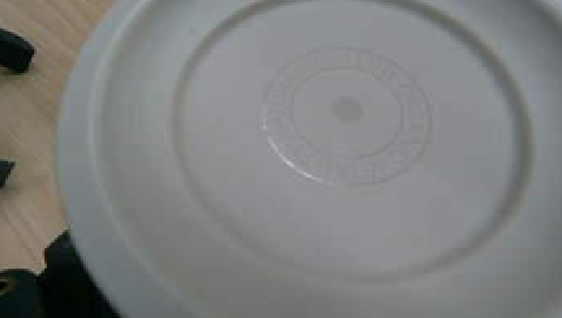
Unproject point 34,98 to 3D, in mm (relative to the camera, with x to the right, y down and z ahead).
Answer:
(-162, -40, 235)

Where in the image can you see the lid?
(348, 171)

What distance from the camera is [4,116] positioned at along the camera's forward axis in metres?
0.227

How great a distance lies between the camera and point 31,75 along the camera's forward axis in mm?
247

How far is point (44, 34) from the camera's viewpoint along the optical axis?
271 millimetres

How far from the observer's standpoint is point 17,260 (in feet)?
0.574

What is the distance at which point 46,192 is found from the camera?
0.196 meters

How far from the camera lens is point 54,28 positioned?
0.276m

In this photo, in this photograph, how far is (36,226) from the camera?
0.185m

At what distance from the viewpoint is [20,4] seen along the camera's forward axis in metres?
0.293
